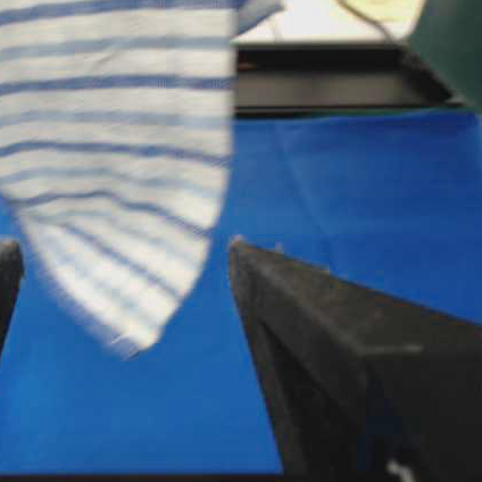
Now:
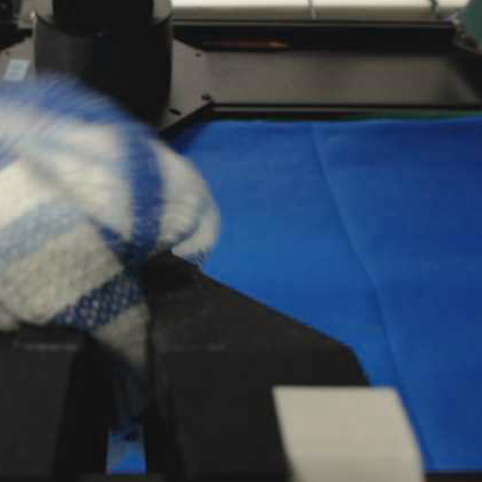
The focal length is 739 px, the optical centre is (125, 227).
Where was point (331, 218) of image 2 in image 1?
[291, 189]
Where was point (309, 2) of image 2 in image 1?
[278, 38]
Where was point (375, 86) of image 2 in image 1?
[332, 95]
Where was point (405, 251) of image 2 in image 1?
[354, 212]
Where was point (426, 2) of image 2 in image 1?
[381, 36]
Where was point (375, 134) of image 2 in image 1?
[330, 128]
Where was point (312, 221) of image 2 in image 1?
[274, 191]
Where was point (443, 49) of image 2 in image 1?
[393, 66]
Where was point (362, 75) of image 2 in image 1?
[320, 87]
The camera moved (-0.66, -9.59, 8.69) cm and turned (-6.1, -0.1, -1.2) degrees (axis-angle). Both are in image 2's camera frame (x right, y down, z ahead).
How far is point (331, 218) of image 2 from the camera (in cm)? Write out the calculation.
Match in image 1: (291, 189)
Lens distortion: small
Without the rotation = (291, 189) rotated by (6.1, 0.1, 1.2) degrees = (296, 113)
Shift in y = 113 - 218 = -105 px
Pixels from centre = 113 - 227 = -114 px
Depth = (focal length × move down - pixels from centre × move ahead) / shift = (739 × (-9.59) - (-114) × 8.69) / (-105) = (-7087.01 - (-990.66)) / (-105) = -6096.35 / (-105) = 58.1 cm
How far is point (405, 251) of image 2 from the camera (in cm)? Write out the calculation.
Match in image 1: (354, 212)
Lens distortion: small
Without the rotation = (354, 212) rotated by (6.1, 0.1, 1.2) degrees = (358, 138)
Shift in y = 138 - 251 = -113 px
Pixels from centre = 138 - 227 = -89 px
Depth = (focal length × move down - pixels from centre × move ahead) / shift = (739 × (-9.59) - (-89) × 8.69) / (-113) = (-7087.01 - (-773.41)) / (-113) = -6313.6 / (-113) = 55.9 cm
